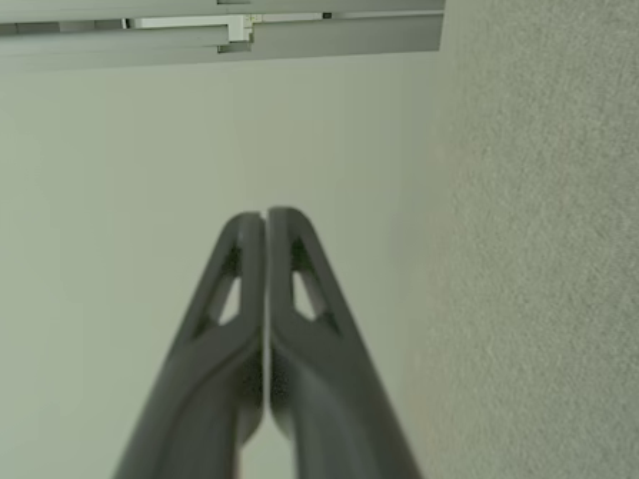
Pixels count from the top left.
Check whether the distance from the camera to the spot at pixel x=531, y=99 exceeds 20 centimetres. Yes
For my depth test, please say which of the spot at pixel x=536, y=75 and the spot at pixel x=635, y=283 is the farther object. The spot at pixel x=536, y=75
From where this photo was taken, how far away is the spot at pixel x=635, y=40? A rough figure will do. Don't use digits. Twenty-two centimetres
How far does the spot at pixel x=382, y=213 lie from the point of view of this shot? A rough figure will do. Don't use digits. Eighty-eight centimetres
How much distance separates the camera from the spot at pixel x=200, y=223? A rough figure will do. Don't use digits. Eighty-five centimetres
